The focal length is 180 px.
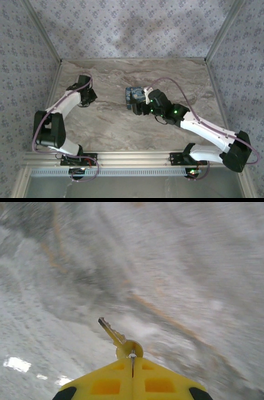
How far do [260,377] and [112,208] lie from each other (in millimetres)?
235

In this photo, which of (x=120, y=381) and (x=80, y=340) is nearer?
(x=120, y=381)

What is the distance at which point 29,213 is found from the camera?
0.447 feet

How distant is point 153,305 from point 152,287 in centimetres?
1.6

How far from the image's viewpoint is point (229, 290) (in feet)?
0.59

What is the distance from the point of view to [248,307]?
0.19m

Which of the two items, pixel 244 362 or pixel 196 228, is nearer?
pixel 196 228

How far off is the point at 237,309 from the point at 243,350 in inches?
1.82

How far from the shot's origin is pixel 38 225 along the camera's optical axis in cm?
13.9

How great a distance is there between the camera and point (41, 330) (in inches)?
5.83

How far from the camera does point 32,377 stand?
15.1 centimetres

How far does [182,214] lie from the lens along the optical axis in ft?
0.53

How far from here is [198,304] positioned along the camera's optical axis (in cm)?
17.5

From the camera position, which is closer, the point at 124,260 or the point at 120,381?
the point at 120,381

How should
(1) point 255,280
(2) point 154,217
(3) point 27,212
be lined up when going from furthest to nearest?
(1) point 255,280 > (2) point 154,217 > (3) point 27,212

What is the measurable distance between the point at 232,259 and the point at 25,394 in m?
0.23

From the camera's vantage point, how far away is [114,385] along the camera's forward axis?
0.07 metres

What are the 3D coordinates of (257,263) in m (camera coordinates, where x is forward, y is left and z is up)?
(0.184, -0.129, 0.038)

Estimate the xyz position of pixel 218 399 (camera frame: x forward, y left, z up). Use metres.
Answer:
(0.194, -0.093, -0.106)

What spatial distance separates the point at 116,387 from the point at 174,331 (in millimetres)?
113

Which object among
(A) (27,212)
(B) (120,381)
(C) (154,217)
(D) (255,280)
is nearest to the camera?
(B) (120,381)

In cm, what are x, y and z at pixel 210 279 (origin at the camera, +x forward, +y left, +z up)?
(17.5, -7.7, 2.1)

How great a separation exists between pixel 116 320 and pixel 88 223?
0.278 feet
